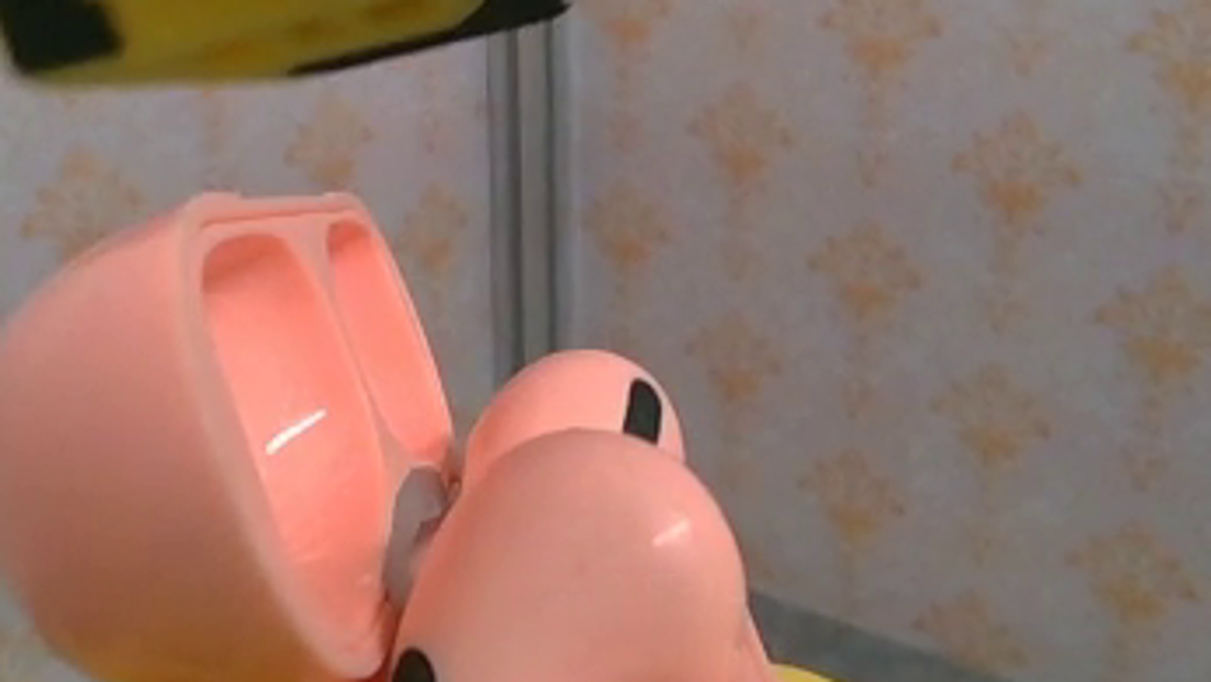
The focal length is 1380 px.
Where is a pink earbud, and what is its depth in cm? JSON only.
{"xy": [565, 648], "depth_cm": 5.5}
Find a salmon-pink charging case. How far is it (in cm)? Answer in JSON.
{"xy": [201, 421], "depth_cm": 5.2}
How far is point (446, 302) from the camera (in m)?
0.771
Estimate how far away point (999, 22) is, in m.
0.614
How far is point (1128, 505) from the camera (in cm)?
63.1
